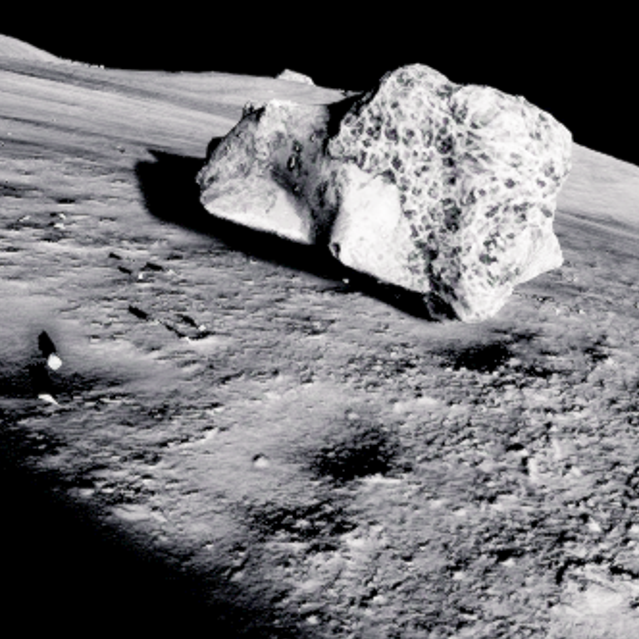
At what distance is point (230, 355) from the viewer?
9.36ft

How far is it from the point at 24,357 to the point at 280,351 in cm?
103

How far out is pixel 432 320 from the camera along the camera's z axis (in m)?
3.75

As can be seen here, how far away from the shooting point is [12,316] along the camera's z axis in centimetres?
295

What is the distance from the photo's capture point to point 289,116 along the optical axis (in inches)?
145

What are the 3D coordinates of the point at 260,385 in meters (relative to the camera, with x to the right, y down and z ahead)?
(-0.22, 0.25, 2.61)

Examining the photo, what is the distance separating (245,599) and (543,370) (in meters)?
2.20

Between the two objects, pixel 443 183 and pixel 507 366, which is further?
pixel 507 366

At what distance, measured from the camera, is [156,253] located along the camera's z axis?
4251mm

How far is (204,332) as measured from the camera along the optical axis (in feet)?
10.1

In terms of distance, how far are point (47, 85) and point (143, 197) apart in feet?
48.6

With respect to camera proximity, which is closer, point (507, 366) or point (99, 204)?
point (507, 366)

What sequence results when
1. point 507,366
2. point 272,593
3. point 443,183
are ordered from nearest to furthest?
point 272,593 < point 443,183 < point 507,366

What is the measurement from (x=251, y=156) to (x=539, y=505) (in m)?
2.67

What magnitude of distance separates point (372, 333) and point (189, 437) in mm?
1414

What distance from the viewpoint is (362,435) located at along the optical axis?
237cm

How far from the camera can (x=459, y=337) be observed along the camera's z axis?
3.54m

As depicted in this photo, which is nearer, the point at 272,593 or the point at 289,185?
the point at 272,593

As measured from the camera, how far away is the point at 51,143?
7673mm

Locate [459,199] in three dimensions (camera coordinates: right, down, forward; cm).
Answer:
(71, -61, 300)

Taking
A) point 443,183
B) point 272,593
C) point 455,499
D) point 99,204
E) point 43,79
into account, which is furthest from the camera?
point 43,79

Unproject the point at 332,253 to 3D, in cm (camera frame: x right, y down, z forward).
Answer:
(8, -36, 325)

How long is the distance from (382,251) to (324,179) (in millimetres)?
538
